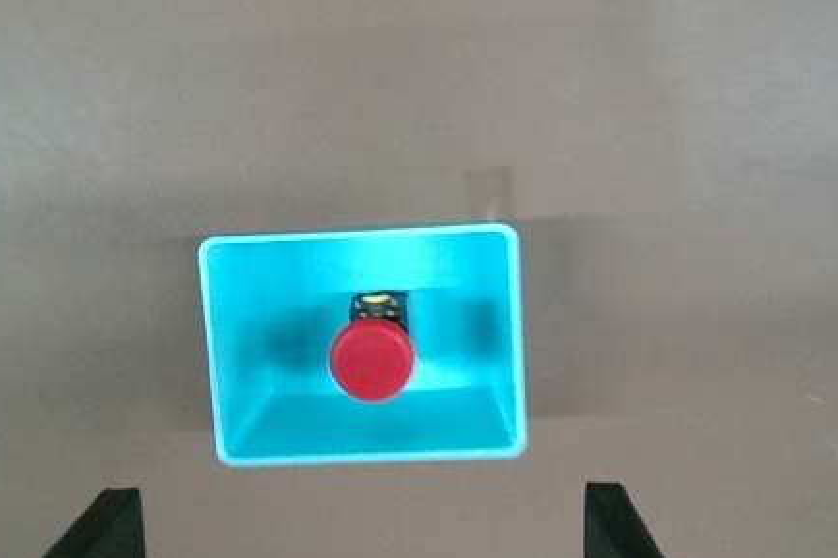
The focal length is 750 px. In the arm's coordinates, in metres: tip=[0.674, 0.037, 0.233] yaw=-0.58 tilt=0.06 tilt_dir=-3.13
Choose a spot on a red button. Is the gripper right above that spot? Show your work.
Red button: at (373, 352)
Spot straight below the gripper: (419, 280)
Offset right in the image ≈ -0.018 m
Offset up in the image ≈ -0.016 m
Image right, in the arm's axes = (cos(yaw), sin(yaw)) = (cos(-0.58), sin(-0.58)) = (0.836, -0.548)
Image up, in the arm's axes = (-sin(yaw), cos(yaw)) = (0.548, 0.836)
Move = offset right × image right + offset up × image up = -0.018 × (0.836, -0.548) + (-0.016) × (0.548, 0.836) = (-0.024, -0.004) m
New position = tip + move = (0.674, 0.037) + (-0.024, -0.004) = (0.650, 0.033) m
Length of the move = √((-0.024)² + (-0.004)²) = 0.024 m
Lined up (within 0.02 m)? 0.024 ≥ 0.02, so no
